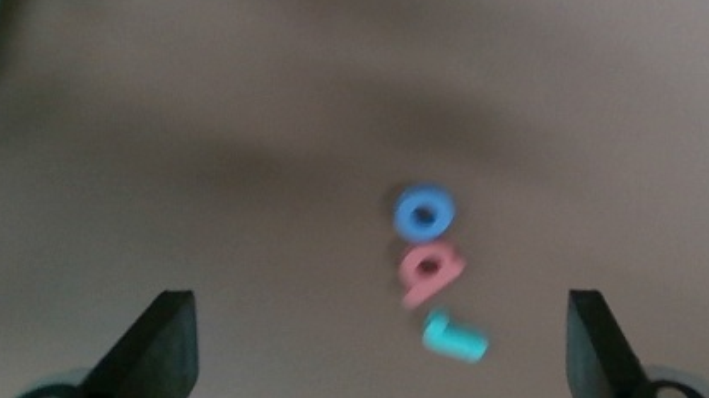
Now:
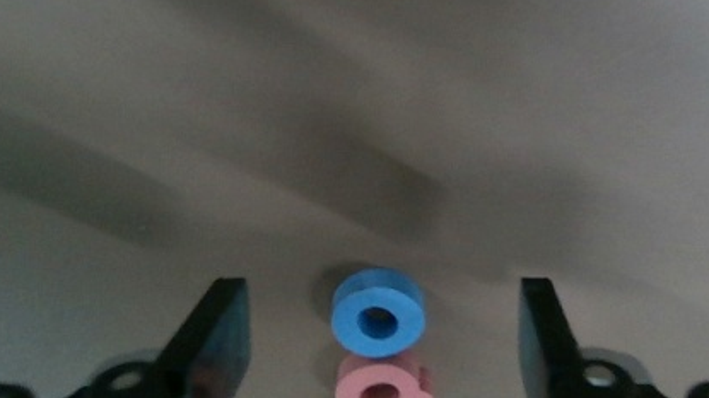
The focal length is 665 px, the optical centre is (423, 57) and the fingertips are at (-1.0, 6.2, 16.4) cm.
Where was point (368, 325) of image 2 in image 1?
[417, 220]
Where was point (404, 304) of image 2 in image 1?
[440, 203]
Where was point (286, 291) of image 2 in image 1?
[364, 204]
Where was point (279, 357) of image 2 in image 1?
[362, 250]
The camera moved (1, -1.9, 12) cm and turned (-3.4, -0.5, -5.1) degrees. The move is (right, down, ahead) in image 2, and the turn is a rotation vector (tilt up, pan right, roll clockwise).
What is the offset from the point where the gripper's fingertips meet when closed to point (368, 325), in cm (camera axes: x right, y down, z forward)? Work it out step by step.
In image 1: (417, 220)
Lens distortion: small
Without the rotation = (417, 220) rotated by (3.4, 0.5, 5.1) degrees = (410, 178)
Disparity in y = 178 - 325 = -147 px
Pixels from centre = 178 - 57 = 121 px
Depth = (focal length · move down - pixels from centre · move ahead) / disparity = (665 · (-1.9) - 121 · 12) / (-147) = (-1263.5 - 1452) / (-147) = -2715.5 / (-147) = 18.5 cm
Right of the camera = (x - centre x) · depth / focal length = (368 - 423) · 18.5 / 665 = -1.5 cm
Down from the camera = (y - centre y) · depth / focal length = (325 - 57) · 18.5 / 665 = 7.5 cm
Offset = (right, down, depth) - fingertips = (-1.5, 7.5, 18.5) - (-1.0, 6.2, 16.4) = (-0.5, 1.3, 2.1) cm
Between the fingers? no
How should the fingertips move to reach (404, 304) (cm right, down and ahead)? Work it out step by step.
In image 1: (440, 203)
Lens distortion: small
Without the rotation = (440, 203) rotated by (3.4, 0.5, 5.1) degrees = (434, 163)
Disparity in y = 163 - 304 = -141 px
Pixels from centre = 163 - 57 = 106 px
Depth = (focal length · move down - pixels from centre · move ahead) / disparity = (665 · (-1.9) - 106 · 12) / (-141) = (-1263.5 - 1272) / (-141) = -2535.5 / (-141) = 18.0 cm
Right of the camera = (x - centre x) · depth / focal length = (404 - 423) · 18.0 / 665 = -0.5 cm
Down from the camera = (y - centre y) · depth / focal length = (304 - 57) · 18.0 / 665 = 6.7 cm
Offset = (right, down, depth) - fingertips = (-0.5, 6.7, 18.0) - (-1.0, 6.2, 16.4) = (0.5, 0.5, 1.6) cm
Between the fingers? maybe
